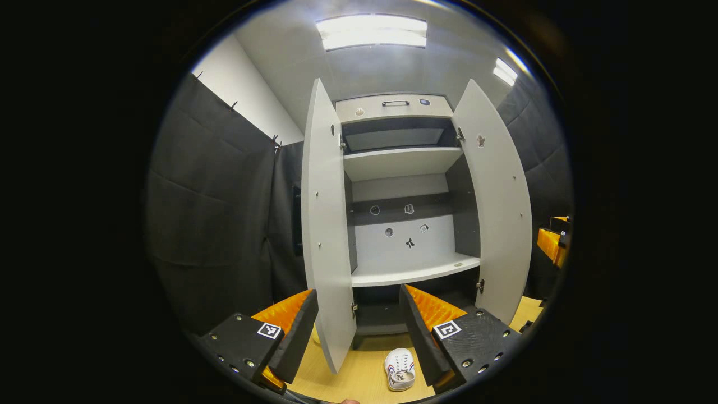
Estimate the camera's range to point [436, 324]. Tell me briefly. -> Around 3.1 inches.
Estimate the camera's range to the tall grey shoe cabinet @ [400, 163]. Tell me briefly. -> Around 24.9 inches.
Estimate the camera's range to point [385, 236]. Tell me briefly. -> Around 28.5 inches.
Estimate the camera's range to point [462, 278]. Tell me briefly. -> Around 23.5 inches.
